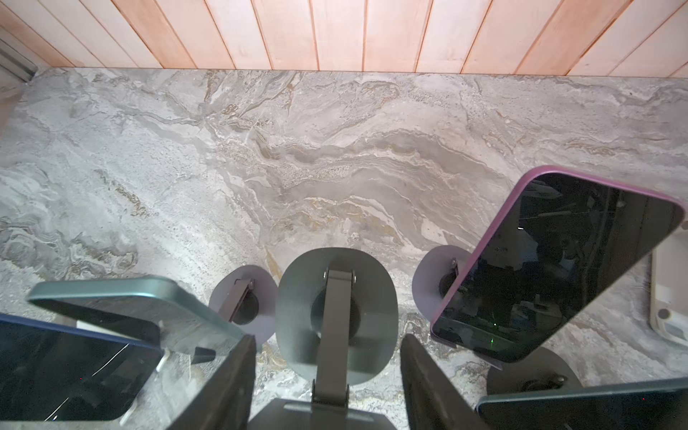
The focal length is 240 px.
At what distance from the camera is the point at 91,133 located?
0.376m

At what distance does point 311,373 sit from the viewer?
0.153 meters

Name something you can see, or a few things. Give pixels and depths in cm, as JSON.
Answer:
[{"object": "dark phone stand", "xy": [372, 297], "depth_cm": 16.1}, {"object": "purple-edged phone", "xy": [551, 268], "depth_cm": 14.3}, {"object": "round-based stand", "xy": [432, 275], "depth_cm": 25.9}]

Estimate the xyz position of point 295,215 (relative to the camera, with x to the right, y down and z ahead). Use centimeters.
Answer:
(-3.9, 0.5, 29.7)

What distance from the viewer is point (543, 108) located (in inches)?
12.01

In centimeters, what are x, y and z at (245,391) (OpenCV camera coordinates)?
(-2.7, 5.6, 8.0)

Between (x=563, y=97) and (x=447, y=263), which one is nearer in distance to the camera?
(x=447, y=263)

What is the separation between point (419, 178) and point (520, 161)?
121mm

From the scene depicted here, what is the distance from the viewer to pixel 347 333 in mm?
128

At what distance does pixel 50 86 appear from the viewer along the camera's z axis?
420 mm

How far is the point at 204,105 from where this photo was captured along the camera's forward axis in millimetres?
367

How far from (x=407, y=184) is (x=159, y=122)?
1.225 ft

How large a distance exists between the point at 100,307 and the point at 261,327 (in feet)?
0.563

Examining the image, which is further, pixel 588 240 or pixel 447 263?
pixel 447 263

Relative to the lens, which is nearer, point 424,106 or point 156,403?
point 156,403

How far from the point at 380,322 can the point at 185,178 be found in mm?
309

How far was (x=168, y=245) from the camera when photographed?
304mm

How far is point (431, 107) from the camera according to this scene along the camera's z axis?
0.322 m
